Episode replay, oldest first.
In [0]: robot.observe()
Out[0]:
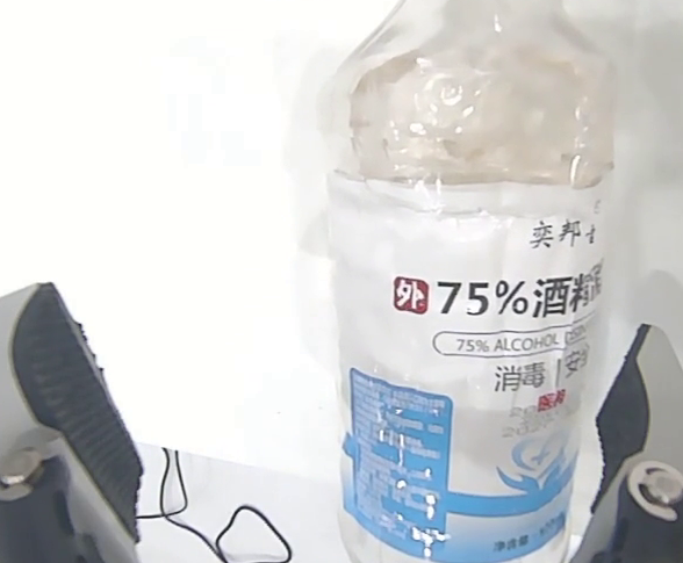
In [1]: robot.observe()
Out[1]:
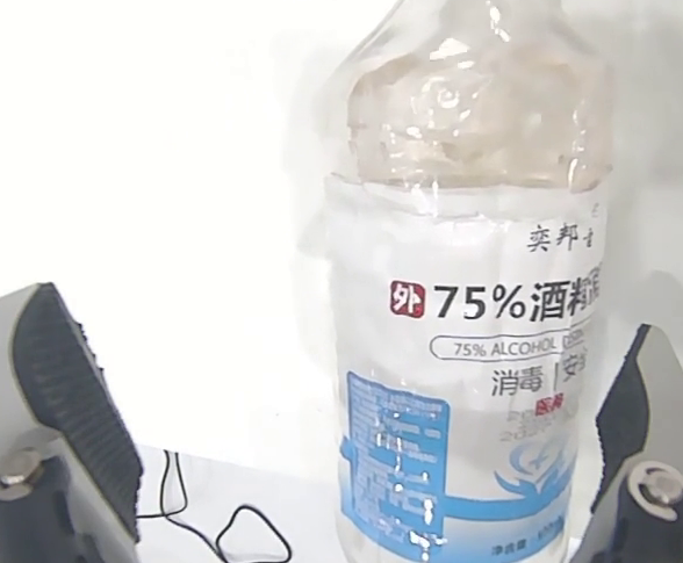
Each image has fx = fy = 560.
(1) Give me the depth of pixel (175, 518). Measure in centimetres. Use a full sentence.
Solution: Relative to the camera, pixel (175, 518) sits at a depth of 119.6 cm.
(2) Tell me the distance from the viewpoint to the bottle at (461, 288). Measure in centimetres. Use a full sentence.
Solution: From where the picture was taken, the bottle at (461, 288) is about 10.2 cm away.
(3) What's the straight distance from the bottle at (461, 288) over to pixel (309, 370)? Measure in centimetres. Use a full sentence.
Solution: From the bottle at (461, 288) to pixel (309, 370) it is 11.1 cm.
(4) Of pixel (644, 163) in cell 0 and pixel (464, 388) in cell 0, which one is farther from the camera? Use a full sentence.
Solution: Between pixel (464, 388) in cell 0 and pixel (644, 163) in cell 0, the object deeper in the scene is pixel (644, 163) in cell 0.
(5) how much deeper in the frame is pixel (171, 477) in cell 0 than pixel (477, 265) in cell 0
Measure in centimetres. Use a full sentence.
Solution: The extra depth of pixel (171, 477) in cell 0 over pixel (477, 265) in cell 0 is 106.0 cm.
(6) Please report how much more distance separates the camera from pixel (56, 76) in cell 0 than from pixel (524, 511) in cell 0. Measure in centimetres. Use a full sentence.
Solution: The range offset of pixel (56, 76) in cell 0 beyond pixel (524, 511) in cell 0 is 8.0 cm.
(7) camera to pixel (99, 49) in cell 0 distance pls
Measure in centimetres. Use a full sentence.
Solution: The camera sees pixel (99, 49) in cell 0 at a depth of 18.5 cm.
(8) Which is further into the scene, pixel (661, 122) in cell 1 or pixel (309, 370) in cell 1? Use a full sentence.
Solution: From the camera's viewpoint, the farther of pixel (661, 122) in cell 1 and pixel (309, 370) in cell 1 is pixel (309, 370) in cell 1.
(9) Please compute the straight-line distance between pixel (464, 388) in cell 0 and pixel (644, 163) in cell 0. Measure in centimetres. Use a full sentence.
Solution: The real-world distance between pixel (464, 388) in cell 0 and pixel (644, 163) in cell 0 is approximately 8.5 cm.
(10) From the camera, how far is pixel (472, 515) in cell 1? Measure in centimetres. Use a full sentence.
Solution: The estimated depth of pixel (472, 515) in cell 1 from the camera is 11.5 cm.
